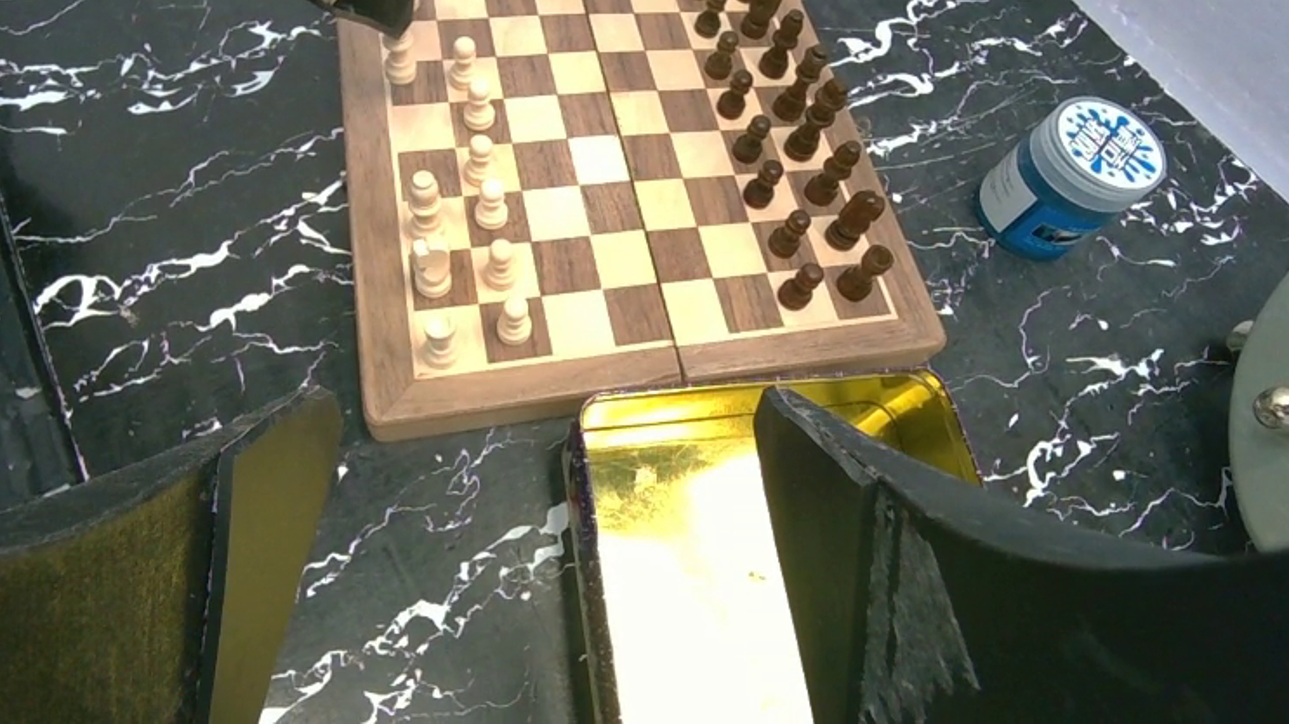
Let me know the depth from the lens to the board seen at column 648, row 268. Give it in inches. The depth of the board seen at column 648, row 268 is 15in.
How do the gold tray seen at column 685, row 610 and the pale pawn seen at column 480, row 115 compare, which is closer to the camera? Comparing the gold tray seen at column 685, row 610 with the pale pawn seen at column 480, row 115, the nearer to the camera is the gold tray.
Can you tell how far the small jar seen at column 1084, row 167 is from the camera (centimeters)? Looking through the camera, the small jar seen at column 1084, row 167 is about 39cm away.
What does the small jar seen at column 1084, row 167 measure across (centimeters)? To fit around the small jar seen at column 1084, row 167, the fingers should spread 6cm.
